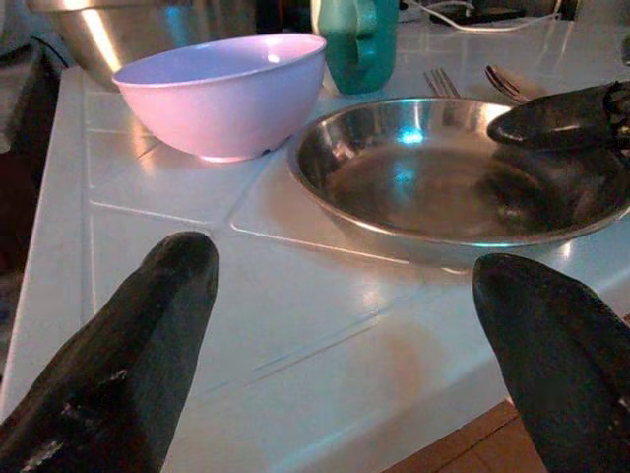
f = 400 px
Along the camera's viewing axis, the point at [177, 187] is 26 cm out.
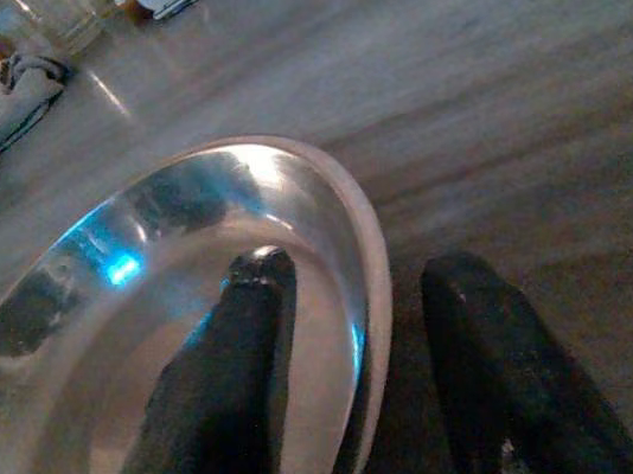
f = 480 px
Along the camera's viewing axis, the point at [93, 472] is 16 cm out.
